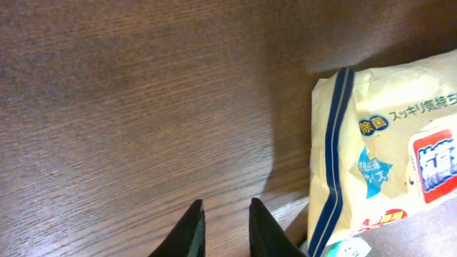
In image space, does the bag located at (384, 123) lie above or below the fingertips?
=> In the image, the bag located at (384, 123) is above the fingertips.
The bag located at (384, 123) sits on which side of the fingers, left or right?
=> Right, judging by the image.
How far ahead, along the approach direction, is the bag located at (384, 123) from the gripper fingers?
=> 0.072 metres ahead.
